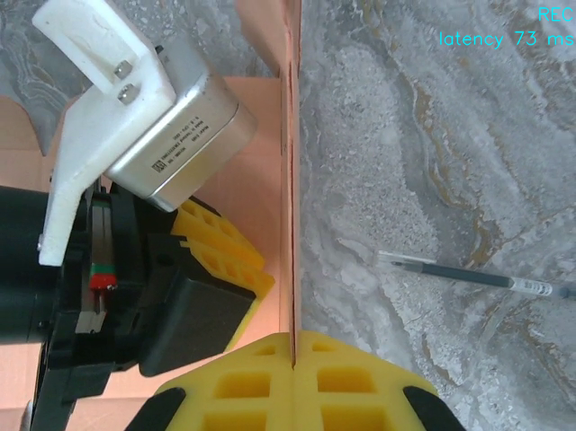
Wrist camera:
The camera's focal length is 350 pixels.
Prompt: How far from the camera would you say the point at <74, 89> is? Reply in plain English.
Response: The point at <74, 89> sits 8.2in from the camera.

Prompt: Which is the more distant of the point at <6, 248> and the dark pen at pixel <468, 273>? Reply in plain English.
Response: For the point at <6, 248> versus the dark pen at pixel <468, 273>, the deeper object is the dark pen at pixel <468, 273>.

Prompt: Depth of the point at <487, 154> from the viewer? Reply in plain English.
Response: In camera coordinates, the point at <487, 154> has a depth of 9.1in.

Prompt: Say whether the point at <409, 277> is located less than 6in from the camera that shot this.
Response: No.

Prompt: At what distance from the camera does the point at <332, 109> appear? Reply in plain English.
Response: The camera is separated from the point at <332, 109> by 8.8in.

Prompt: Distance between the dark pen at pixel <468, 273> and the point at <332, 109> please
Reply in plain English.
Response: The distance separating the dark pen at pixel <468, 273> and the point at <332, 109> is roughly 5.3in.

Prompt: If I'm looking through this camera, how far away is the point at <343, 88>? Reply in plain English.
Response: The point at <343, 88> is at a depth of 8.9in.

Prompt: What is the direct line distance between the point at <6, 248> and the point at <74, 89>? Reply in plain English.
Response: Going straight from the point at <6, 248> to the point at <74, 89> covers 5.5in.

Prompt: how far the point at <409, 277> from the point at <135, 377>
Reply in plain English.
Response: distance from the point at <409, 277> to the point at <135, 377> is roughly 6.8in

